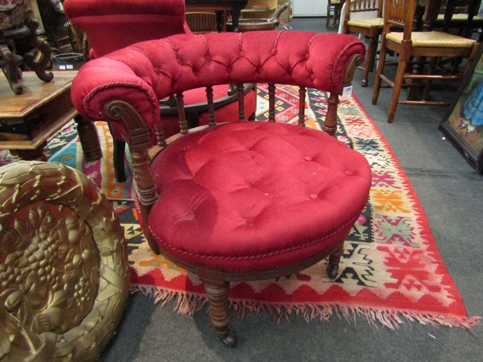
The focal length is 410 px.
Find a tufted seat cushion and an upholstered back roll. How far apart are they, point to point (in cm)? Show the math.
Tufted seat cushion: at (256, 195), depth ≈ 83.0 cm
Upholstered back roll: at (210, 66), depth ≈ 108.0 cm
Difference across the image ≈ 34.6 cm
Depth difference = 108.0 - 83.0 = 25.0 cm
Total distance = √(difference across the image² + depth difference²) = √(34.6² + 25.0²) = 42.7 cm
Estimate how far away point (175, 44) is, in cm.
103.7
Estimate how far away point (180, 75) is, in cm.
103.2
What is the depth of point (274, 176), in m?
0.888
